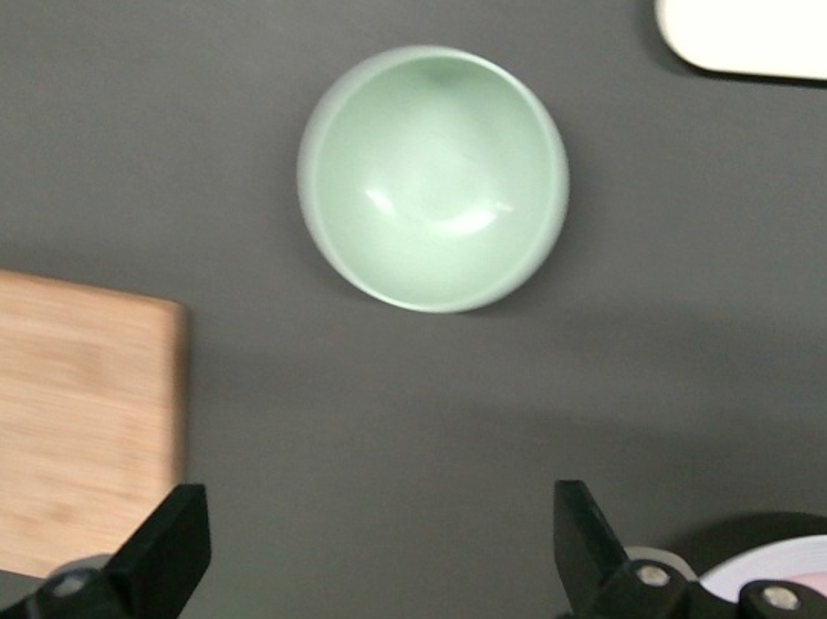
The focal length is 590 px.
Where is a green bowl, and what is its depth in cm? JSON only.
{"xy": [433, 179], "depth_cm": 35.6}
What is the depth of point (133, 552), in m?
0.117
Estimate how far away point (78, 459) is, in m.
0.426
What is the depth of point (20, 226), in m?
0.403
